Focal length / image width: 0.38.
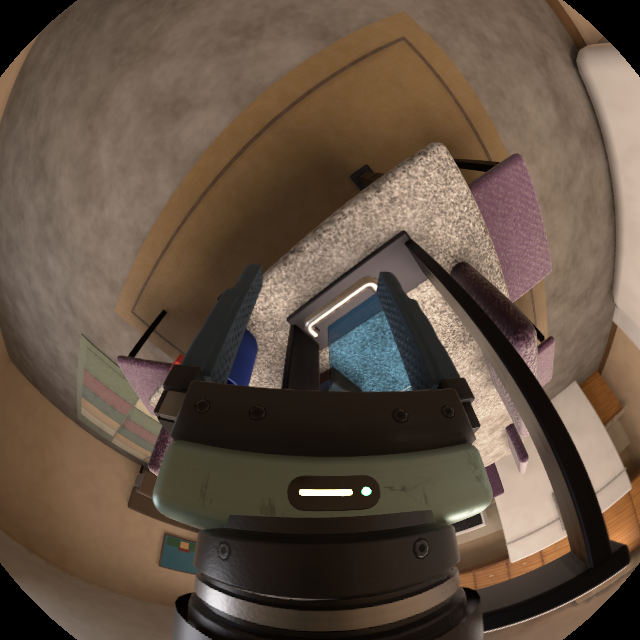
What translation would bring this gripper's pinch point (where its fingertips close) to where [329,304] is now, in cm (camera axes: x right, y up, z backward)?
(1.1, -1.1, -12.3)

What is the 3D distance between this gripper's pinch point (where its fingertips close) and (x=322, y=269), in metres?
0.235

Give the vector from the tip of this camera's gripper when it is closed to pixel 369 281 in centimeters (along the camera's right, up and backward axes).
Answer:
(5.6, 1.4, -10.3)

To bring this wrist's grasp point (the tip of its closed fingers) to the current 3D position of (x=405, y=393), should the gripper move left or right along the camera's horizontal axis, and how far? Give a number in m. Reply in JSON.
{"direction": "right", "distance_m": 0.024}

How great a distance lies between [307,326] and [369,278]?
0.097 meters

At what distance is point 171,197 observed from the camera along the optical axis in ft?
3.011

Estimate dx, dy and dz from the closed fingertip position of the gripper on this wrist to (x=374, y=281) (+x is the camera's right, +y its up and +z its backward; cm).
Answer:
(6.2, 1.4, -10.3)

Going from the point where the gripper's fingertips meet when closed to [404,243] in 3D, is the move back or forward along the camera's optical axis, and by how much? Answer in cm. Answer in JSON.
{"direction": "forward", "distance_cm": 18.5}

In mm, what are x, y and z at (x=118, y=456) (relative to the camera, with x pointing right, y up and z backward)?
(-4393, -2976, -3370)

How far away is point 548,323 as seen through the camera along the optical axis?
1.418m

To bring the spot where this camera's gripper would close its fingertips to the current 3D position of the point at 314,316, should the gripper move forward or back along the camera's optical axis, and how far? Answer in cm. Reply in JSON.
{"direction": "forward", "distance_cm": 13.2}

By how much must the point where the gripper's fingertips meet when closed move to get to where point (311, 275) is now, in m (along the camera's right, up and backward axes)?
(-0.015, 0.045, -0.235)

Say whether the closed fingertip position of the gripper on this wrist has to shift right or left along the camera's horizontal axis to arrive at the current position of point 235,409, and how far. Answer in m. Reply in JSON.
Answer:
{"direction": "left", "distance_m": 0.022}

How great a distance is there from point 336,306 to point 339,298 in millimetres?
10

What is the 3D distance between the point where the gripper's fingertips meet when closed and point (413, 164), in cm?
27.6

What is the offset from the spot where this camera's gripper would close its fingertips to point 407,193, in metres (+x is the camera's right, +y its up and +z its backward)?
(0.133, 0.163, -0.152)

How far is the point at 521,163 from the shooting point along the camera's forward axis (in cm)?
42.6

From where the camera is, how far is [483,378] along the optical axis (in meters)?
0.581

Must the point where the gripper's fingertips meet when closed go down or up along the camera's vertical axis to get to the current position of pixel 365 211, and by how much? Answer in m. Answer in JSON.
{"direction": "up", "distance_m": 0.135}
